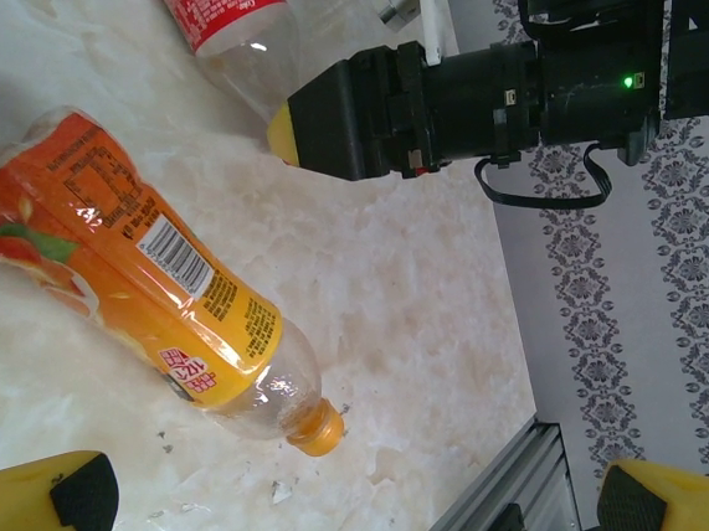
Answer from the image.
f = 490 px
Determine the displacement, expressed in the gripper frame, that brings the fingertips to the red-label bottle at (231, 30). 67 mm left; 89 mm up; 224 mm forward
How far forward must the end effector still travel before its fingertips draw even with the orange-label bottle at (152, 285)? 101 mm
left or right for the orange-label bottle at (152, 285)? Left
